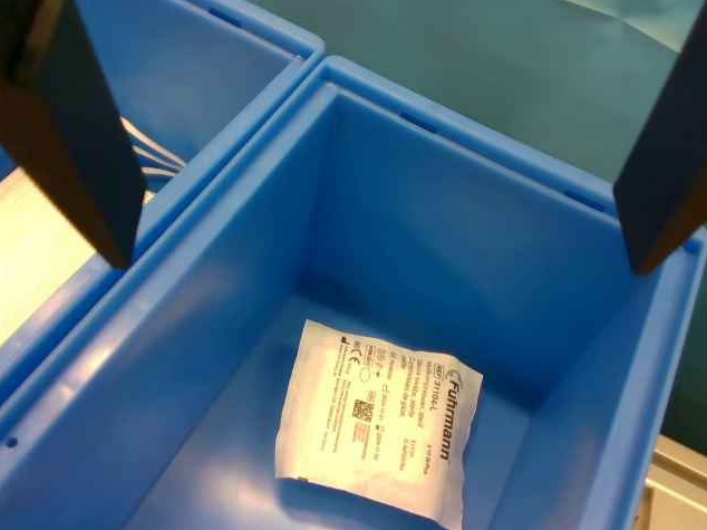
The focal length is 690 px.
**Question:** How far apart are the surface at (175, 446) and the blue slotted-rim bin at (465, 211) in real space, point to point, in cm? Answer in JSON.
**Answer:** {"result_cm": 15.4}

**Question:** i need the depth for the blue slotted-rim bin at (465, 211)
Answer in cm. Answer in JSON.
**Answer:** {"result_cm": 27.5}

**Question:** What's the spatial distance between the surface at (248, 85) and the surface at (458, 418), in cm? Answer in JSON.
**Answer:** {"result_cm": 16.9}

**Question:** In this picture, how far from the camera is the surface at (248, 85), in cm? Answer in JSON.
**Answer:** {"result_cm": 29.7}

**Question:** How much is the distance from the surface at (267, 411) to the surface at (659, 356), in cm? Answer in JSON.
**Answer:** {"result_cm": 17.0}

